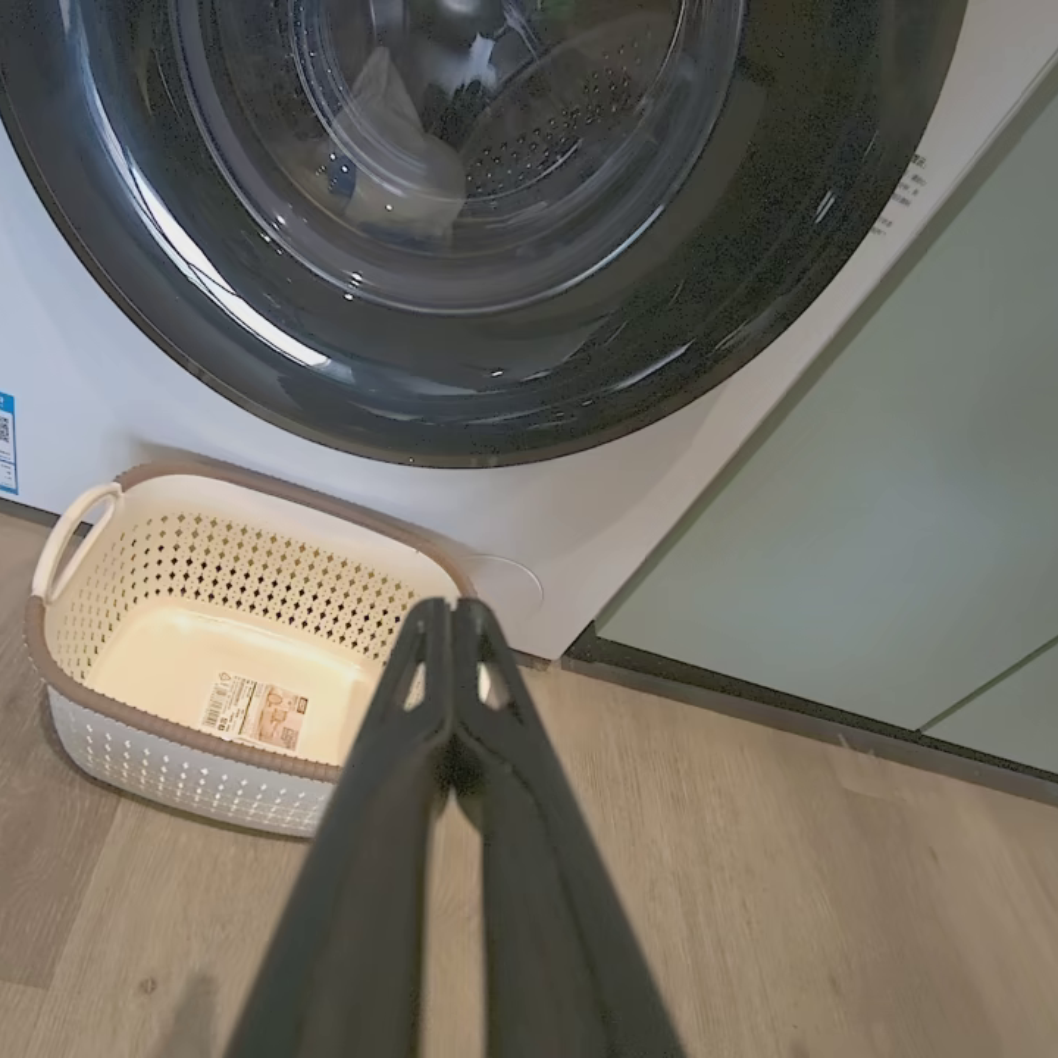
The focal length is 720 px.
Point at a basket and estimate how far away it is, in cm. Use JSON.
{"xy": [231, 592], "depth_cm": 64.4}
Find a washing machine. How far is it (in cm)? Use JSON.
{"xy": [428, 254], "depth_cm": 45.8}
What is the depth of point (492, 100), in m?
0.405
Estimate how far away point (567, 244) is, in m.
0.441
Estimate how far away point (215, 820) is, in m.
0.529
